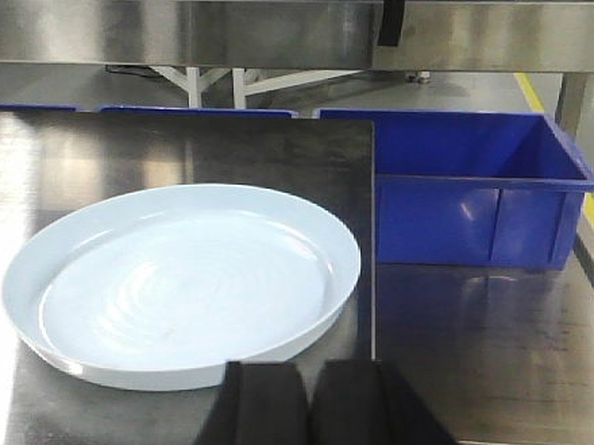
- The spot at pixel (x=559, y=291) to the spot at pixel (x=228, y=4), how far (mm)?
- Estimated: 766 mm.
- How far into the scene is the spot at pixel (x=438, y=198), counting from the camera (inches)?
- Its depth is about 41.6 in.
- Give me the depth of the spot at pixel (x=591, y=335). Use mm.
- The camera is 1004 mm from the spot at pixel (x=591, y=335).
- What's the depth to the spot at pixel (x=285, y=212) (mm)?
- Somewhere near 415 mm.
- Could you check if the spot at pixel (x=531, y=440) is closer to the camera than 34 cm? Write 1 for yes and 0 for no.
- 0
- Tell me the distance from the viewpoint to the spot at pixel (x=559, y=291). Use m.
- Roughly 1.081 m.
